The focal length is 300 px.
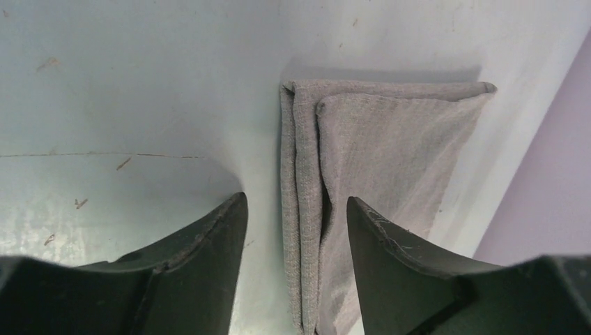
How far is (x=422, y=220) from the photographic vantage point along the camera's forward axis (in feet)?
1.091

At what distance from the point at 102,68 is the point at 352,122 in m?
0.124

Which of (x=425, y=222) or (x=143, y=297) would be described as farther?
(x=425, y=222)

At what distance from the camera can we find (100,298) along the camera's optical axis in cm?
4.7

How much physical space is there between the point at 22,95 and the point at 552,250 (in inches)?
32.59

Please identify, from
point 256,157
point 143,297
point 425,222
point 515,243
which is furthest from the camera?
point 515,243

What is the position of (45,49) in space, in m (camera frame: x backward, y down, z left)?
(-0.082, -0.033, 0.070)

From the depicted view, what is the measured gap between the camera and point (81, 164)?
99mm

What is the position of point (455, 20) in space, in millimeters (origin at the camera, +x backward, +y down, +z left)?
(-219, -109, -117)

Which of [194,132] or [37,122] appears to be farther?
[194,132]

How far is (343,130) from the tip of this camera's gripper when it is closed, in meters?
0.054

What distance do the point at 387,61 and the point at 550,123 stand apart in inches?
25.03

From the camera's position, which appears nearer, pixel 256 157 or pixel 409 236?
pixel 409 236

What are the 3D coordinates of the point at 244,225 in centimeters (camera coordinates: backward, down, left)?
(-15.1, 2.8, 2.7)

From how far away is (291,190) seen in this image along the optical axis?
0.157m

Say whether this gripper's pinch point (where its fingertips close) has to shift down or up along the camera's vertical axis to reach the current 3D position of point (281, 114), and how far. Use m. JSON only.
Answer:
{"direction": "up", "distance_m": 0.044}

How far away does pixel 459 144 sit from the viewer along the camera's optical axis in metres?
0.307

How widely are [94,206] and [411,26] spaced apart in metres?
0.196

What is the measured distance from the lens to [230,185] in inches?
5.65

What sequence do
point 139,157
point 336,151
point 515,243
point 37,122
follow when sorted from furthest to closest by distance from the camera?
point 515,243, point 336,151, point 139,157, point 37,122

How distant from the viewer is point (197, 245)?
8.6 cm

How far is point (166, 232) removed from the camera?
0.428 ft

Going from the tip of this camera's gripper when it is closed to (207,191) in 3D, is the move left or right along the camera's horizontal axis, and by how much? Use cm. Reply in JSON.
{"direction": "left", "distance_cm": 3.9}

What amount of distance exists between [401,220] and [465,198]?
0.200 metres

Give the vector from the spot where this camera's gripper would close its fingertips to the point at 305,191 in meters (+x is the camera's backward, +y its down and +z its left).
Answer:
(-0.009, -0.006, -0.006)

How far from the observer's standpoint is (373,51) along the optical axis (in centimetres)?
17.3

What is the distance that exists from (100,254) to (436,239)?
16.05 inches
